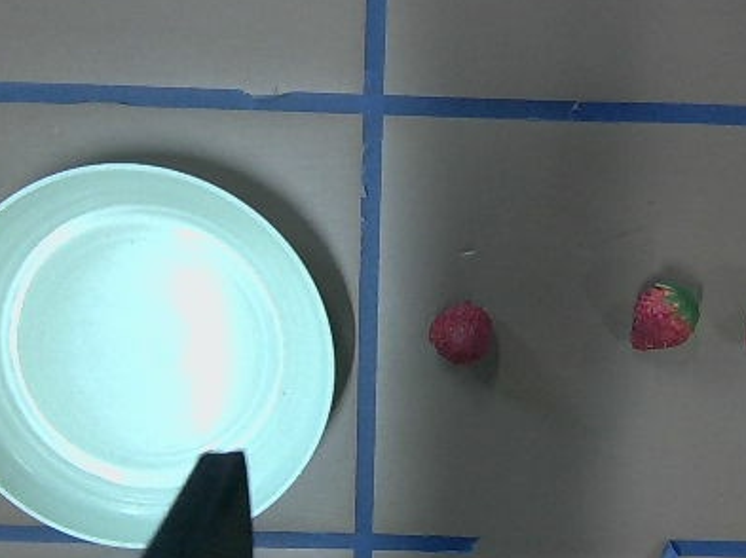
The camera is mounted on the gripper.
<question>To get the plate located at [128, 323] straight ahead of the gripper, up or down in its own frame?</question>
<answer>down</answer>
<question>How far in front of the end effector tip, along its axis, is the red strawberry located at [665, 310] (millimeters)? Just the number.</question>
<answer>271</answer>
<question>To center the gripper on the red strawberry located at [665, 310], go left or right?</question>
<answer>right</answer>
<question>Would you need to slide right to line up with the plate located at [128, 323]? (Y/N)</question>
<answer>N</answer>
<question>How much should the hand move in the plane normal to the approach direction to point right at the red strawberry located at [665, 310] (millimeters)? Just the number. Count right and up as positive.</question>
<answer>[87, -42]</answer>
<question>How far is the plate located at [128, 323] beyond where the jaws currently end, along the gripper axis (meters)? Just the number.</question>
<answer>0.282</answer>
